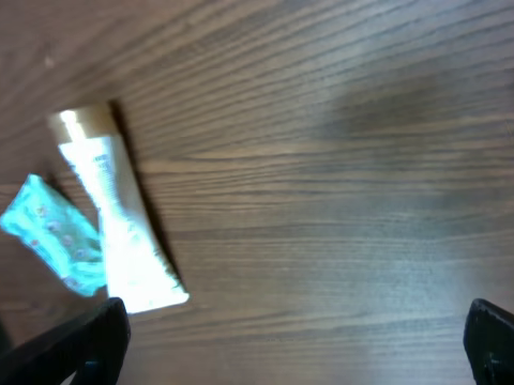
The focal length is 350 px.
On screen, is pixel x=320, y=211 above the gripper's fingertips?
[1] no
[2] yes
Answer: 2
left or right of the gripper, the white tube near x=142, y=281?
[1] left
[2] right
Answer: 1
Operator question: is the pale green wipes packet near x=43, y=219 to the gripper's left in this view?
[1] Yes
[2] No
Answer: 1
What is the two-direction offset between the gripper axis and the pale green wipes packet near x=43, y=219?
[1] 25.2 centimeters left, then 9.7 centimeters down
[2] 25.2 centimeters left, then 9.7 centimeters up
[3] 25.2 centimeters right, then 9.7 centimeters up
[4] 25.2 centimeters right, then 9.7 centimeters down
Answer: 1
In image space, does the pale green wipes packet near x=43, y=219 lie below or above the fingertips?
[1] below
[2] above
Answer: 2
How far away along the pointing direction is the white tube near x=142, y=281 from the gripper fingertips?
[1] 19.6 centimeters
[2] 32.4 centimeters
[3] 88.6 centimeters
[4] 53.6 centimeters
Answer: 1
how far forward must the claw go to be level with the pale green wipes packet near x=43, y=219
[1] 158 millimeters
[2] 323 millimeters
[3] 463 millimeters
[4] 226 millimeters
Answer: 4
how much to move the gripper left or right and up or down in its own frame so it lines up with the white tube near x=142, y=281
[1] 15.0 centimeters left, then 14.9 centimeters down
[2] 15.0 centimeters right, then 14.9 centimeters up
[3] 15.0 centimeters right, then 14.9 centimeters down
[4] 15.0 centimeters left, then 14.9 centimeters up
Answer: 1
